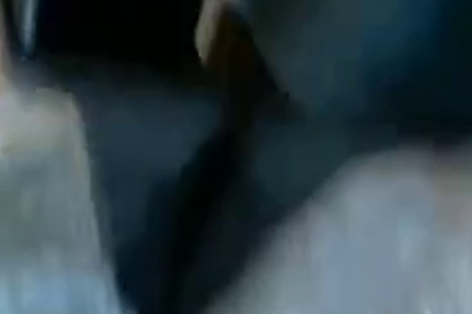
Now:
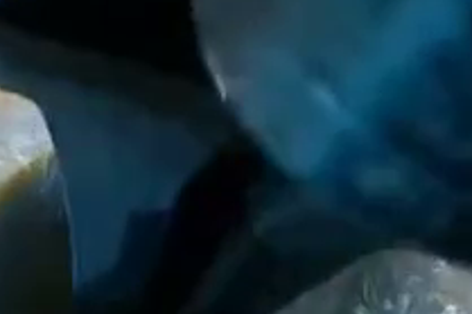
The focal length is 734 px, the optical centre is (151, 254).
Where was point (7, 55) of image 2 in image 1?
moved
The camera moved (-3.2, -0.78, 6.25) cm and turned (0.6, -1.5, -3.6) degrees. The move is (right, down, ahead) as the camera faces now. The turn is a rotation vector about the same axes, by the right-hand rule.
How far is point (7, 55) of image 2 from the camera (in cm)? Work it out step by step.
Same point in image 1: it moved, so can't triangulate
Estimated depth ≈ 8.0 cm
